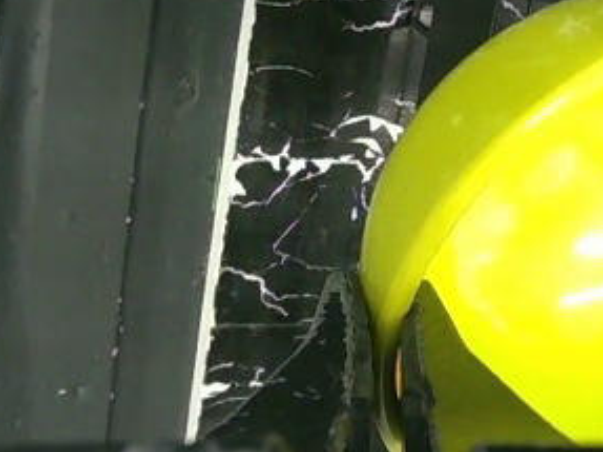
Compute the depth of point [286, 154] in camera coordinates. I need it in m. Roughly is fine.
around 0.38 m

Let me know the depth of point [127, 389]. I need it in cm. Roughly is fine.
around 40 cm

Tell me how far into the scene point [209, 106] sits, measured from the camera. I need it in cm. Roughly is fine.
around 37 cm

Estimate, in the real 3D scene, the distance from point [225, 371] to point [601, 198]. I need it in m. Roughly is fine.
around 0.27 m

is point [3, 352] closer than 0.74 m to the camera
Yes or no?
yes

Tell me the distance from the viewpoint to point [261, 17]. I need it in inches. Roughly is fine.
around 14 in

